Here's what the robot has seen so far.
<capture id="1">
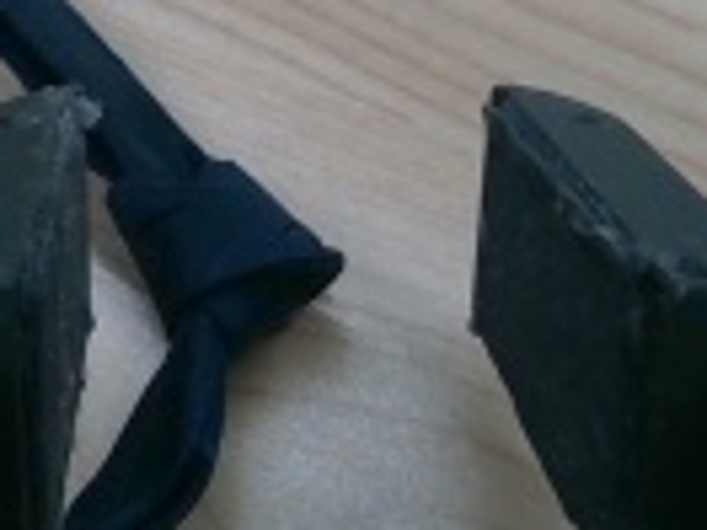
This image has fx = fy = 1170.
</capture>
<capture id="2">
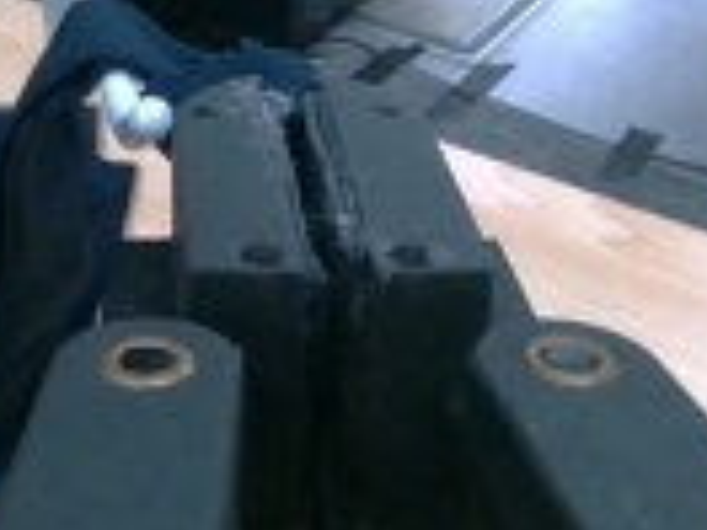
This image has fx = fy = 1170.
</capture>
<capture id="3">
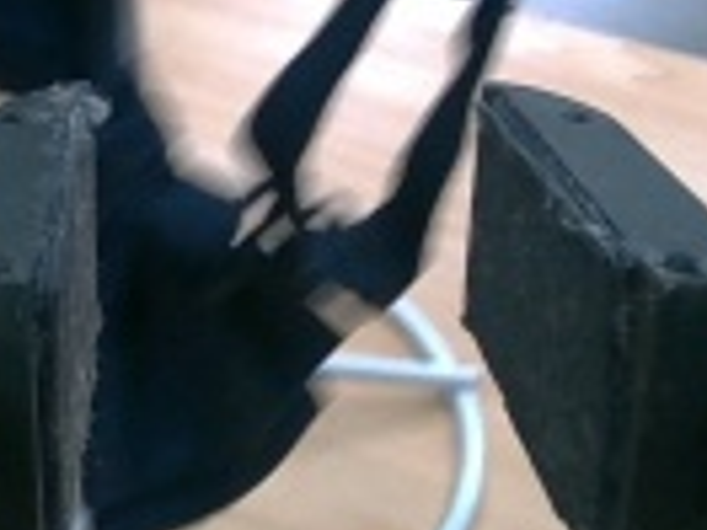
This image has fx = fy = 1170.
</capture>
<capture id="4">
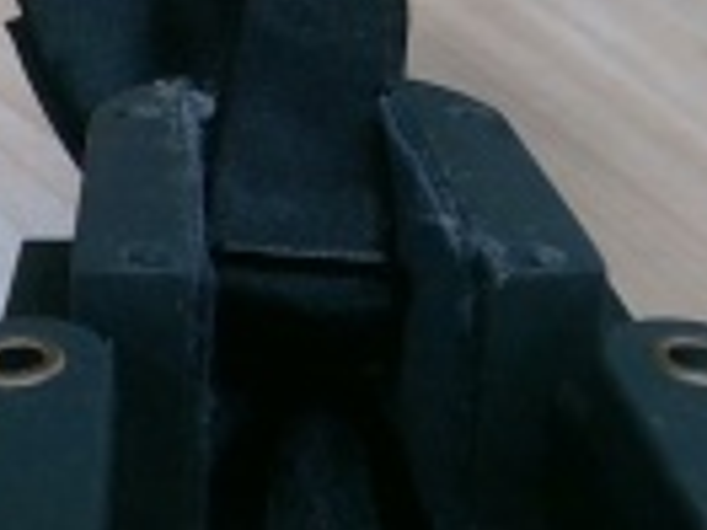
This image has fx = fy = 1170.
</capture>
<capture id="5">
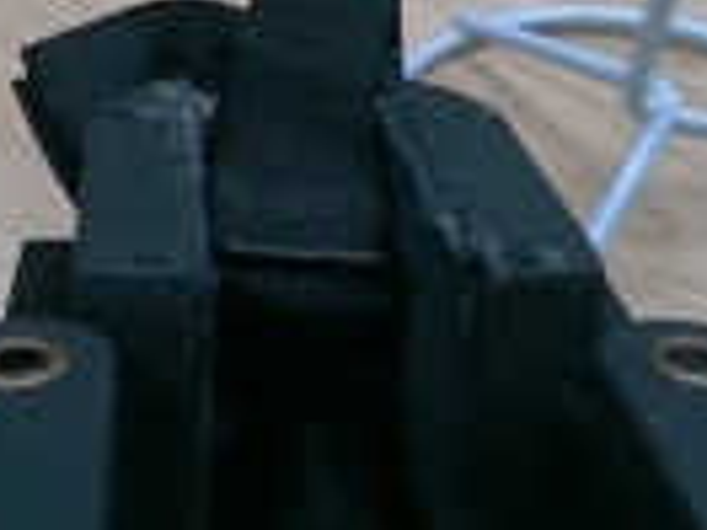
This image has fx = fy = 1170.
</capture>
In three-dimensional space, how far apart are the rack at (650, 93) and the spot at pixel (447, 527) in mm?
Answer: Roughly 191 mm
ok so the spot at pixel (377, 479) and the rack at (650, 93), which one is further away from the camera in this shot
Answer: The rack at (650, 93)
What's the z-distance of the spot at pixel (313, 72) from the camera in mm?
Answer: Roughly 115 mm
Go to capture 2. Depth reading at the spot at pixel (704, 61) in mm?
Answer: Roughly 1899 mm
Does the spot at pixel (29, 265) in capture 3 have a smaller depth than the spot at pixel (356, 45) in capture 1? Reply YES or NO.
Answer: YES
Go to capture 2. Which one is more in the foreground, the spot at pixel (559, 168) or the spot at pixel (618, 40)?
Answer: The spot at pixel (559, 168)
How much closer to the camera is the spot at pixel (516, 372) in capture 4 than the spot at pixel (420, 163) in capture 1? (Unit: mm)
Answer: 54 mm
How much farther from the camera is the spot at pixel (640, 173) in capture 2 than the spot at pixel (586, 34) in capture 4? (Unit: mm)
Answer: 1443 mm
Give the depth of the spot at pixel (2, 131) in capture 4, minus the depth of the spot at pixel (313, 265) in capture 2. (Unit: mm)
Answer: 103 mm
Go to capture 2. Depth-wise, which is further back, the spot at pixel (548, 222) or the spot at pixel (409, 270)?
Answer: The spot at pixel (548, 222)
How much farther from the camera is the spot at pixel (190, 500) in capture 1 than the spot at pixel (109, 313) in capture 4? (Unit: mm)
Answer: 35 mm
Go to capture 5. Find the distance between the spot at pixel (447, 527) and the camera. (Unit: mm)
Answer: Roughly 85 mm
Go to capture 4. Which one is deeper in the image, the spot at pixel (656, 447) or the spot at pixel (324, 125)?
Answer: The spot at pixel (324, 125)
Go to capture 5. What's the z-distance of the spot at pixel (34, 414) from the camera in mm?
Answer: Roughly 66 mm
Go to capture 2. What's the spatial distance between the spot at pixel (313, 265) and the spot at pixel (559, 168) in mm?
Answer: Roughly 1605 mm
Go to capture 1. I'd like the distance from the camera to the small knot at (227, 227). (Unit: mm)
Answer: Roughly 103 mm
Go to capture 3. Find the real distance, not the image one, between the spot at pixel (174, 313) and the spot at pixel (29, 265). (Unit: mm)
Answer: Roughly 61 mm
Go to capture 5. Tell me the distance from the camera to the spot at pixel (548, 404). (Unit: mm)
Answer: Roughly 82 mm
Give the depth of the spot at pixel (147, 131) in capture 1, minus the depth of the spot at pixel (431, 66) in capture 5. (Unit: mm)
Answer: -193 mm
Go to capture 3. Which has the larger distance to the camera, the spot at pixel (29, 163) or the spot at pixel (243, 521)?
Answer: The spot at pixel (243, 521)
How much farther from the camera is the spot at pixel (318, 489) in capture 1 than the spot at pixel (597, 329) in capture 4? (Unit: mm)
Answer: 36 mm
